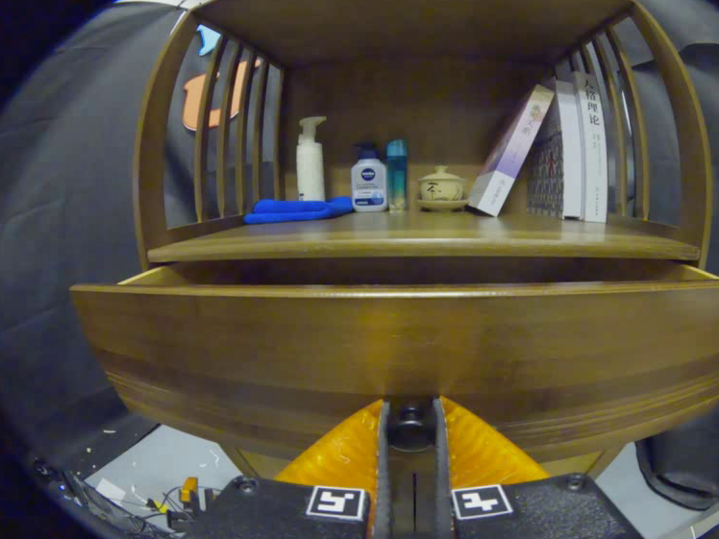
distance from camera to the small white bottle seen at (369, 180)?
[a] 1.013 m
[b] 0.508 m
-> b
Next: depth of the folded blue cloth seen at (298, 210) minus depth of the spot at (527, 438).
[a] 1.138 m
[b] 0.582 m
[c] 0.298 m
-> c
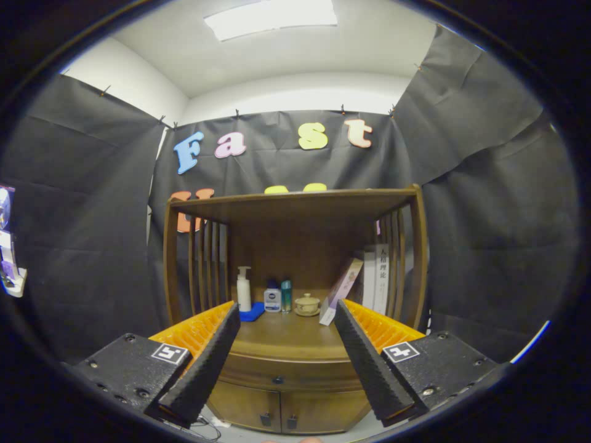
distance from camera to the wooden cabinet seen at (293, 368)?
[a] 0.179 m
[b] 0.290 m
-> b
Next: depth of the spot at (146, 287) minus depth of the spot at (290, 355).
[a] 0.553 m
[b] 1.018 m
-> a
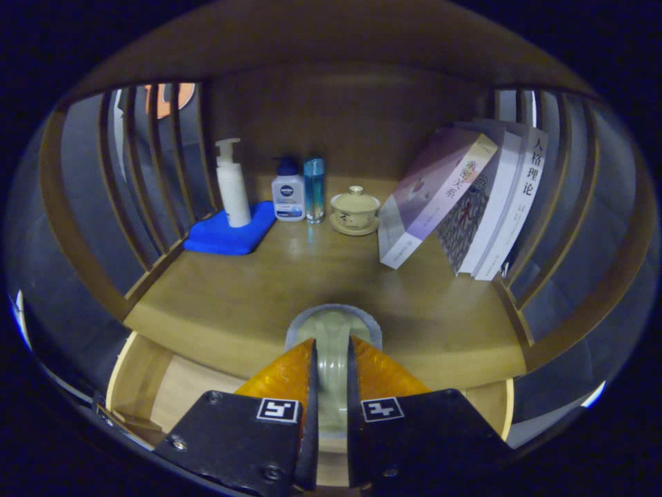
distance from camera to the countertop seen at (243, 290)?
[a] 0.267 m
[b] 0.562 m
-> a
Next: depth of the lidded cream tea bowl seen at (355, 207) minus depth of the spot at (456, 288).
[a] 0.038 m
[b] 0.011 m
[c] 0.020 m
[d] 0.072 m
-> d
